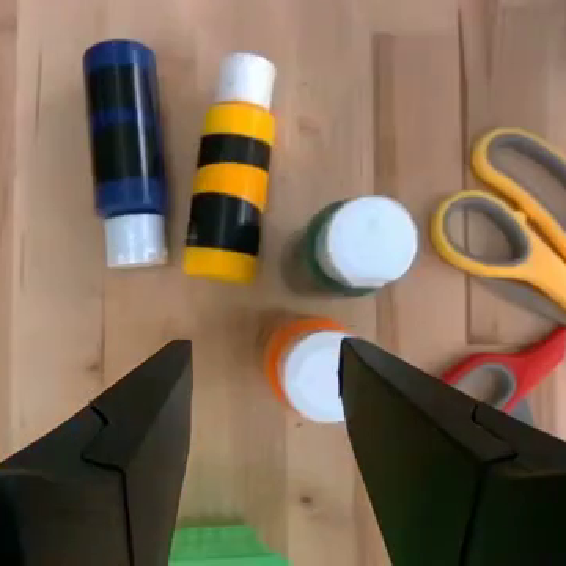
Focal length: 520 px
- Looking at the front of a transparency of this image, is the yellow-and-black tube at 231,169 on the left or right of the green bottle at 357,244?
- Left.
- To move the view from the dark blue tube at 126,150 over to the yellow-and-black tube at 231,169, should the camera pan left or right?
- Right.
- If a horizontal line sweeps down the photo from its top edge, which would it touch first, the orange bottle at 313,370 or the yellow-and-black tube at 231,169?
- The yellow-and-black tube.
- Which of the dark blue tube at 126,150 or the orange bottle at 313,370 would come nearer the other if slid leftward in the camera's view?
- The orange bottle.
